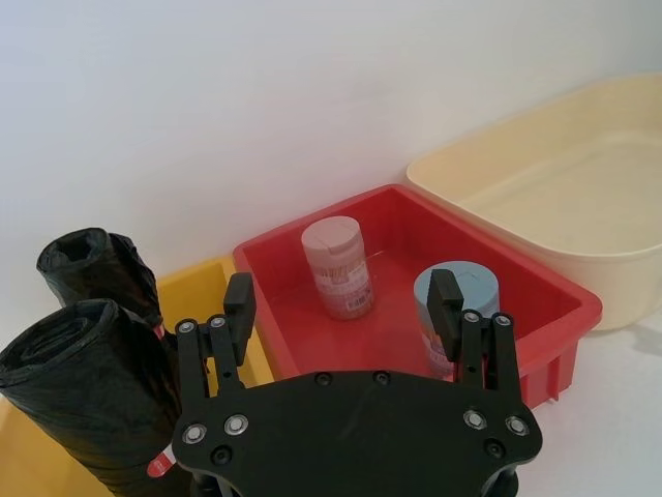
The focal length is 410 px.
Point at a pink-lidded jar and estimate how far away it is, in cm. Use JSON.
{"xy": [332, 240], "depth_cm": 34.0}
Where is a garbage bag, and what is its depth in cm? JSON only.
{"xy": [88, 372], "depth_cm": 15.2}
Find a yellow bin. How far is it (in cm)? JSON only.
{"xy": [37, 468], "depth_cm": 27.9}
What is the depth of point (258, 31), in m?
0.35
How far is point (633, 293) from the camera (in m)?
0.28
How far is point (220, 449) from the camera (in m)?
0.10
